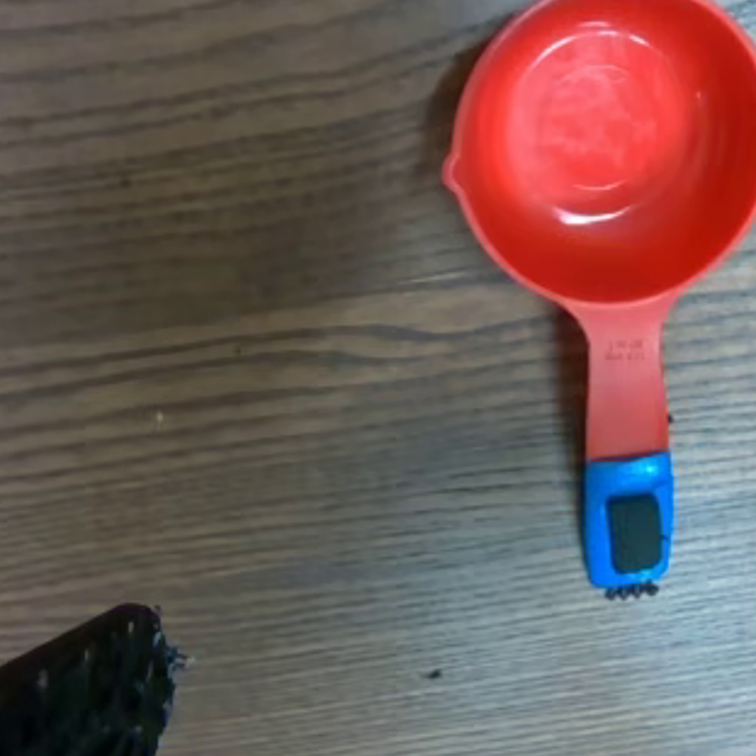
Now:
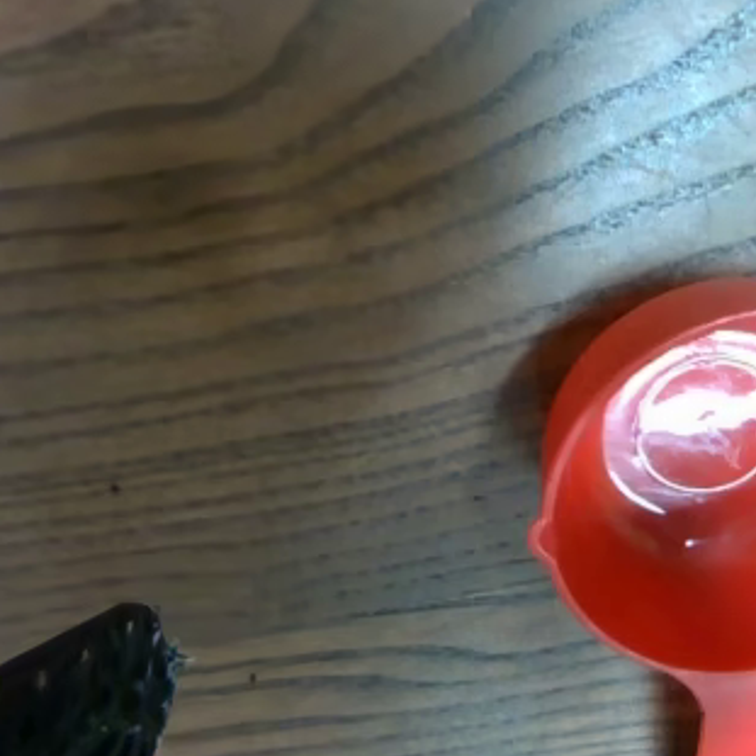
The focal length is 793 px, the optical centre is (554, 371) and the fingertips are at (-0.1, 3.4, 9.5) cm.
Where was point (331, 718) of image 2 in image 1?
[303, 390]
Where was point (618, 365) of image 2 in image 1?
[515, 39]
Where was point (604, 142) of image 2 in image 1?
out of view
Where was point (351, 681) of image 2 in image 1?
[317, 357]
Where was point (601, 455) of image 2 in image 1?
[506, 112]
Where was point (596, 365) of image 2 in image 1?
[499, 52]
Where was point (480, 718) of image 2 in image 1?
[423, 393]
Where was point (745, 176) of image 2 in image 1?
out of view
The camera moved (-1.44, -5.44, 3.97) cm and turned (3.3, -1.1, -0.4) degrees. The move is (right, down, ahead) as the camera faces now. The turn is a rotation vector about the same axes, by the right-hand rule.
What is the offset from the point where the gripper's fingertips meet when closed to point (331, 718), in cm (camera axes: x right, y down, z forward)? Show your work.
Match in image 1: (303, 390)
Lens distortion: small
With the camera's turn undone = (303, 390) rotated by (-3.3, 1.1, 0.4) degrees = (319, 434)
Parallax in y = 434 - 718 = -284 px
Pixels from centre = 434 - 371 = 63 px
Depth = (focal length · move down - pixels from centre · move ahead) / parallax = (793 · (-5.44) - 63 · 3.97) / (-284) = (-4313.92 - 250.11) / (-284) = -4564.03 / (-284) = 16.1 cm
Right of the camera = (x - centre x) · depth / focal length = (331 - 554) · 16.1 / 793 = -4.5 cm
Down from the camera = (y - centre y) · depth / focal length = (718 - 371) · 16.1 / 793 = 7.0 cm
From the fingertips = (right, down, depth) - fingertips = (-4.5, 7.0, 16.1) - (-0.1, 3.4, 9.5) = (-4.4, 3.6, 6.6) cm
Between the fingers? no
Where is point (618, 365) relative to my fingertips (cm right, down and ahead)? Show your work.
Match in image 1: (515, 39)
Lens distortion: small
With the camera's turn undone = (515, 39) rotated by (-3.3, 1.1, 0.4) degrees = (533, 91)
Parallax in y = 91 - 365 = -274 px
Pixels from centre = 91 - 371 = -280 px
Depth = (focal length · move down - pixels from centre · move ahead) / parallax = (793 · (-5.44) - (-280) · 3.97) / (-274) = (-4313.92 - (-1111.6)) / (-274) = -3202.32 / (-274) = 11.7 cm
Right of the camera = (x - centre x) · depth / focal length = (618 - 554) · 11.7 / 793 = 0.9 cm
Down from the camera = (y - centre y) · depth / focal length = (365 - 371) · 11.7 / 793 = -0.1 cm
From the fingertips = (right, down, depth) - fingertips = (0.9, -0.1, 11.7) - (-0.1, 3.4, 9.5) = (1.0, -3.5, 2.2) cm
Between the fingers? no
